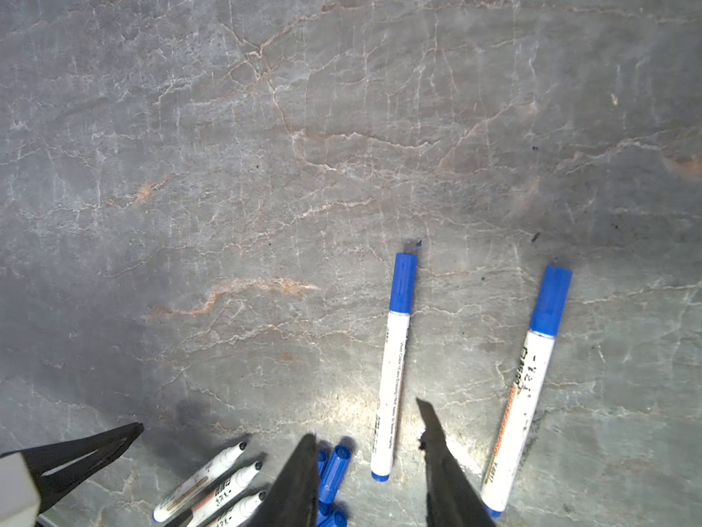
**is the gripper left of the cap located at column 557, row 276?**
Yes

**In this wrist camera shot, should the white pen located at column 220, row 464 be moved to the right or to the left to line up with the gripper?**
Right

**would the cap located at column 557, row 276 travel farther from the camera or closer to it on its way to the white pen located at column 220, row 464?**
Farther

**To bring the white pen located at column 220, row 464 over to the cap located at column 557, row 276, does the robot need to move it down or up in the image?**
Up

